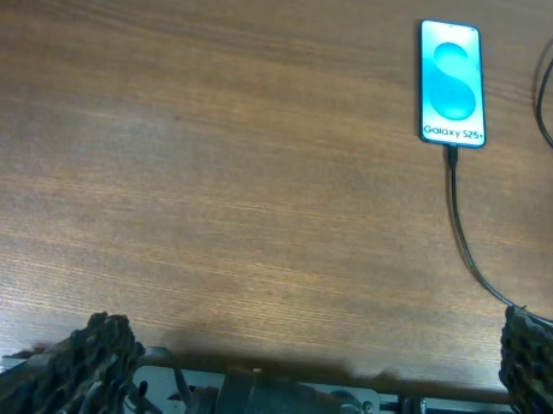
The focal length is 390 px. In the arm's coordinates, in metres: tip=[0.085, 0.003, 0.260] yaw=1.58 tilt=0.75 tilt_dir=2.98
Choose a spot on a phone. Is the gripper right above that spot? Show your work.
Phone: at (453, 119)
Going straight down, the gripper lands at: (271, 317)
Error right in the image ≈ 0.190 m
Error up in the image ≈ 0.212 m
Image right, in the arm's axes = (cos(yaw), sin(yaw)) = (cos(1.58), sin(1.58)) = (-0.009, 1.000)
Image up, in the arm's axes = (-sin(yaw), cos(yaw)) = (-1.000, -0.009)
Move = error right × image right + error up × image up = 0.190 × (-0.009, 1.000) + 0.212 × (-1.000, -0.009) = (-0.214, 0.188) m
Goal = tip + move = (0.085, 0.003) + (-0.214, 0.188) = (-0.129, 0.191) m
Length of the move = √((-0.214)² + 0.188²) = 0.285 m
Lined up (within 0.02 m)? 0.285 ≥ 0.02, so no
